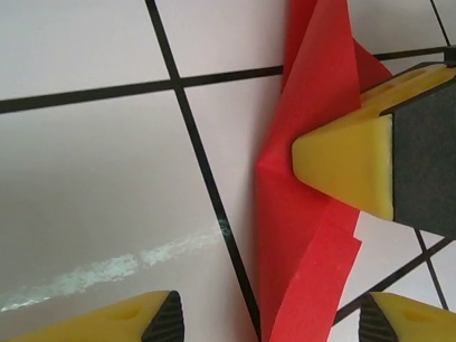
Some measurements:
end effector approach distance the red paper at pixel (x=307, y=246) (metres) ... 0.053
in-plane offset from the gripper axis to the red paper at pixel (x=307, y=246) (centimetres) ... 1.3 right / 2.5 down
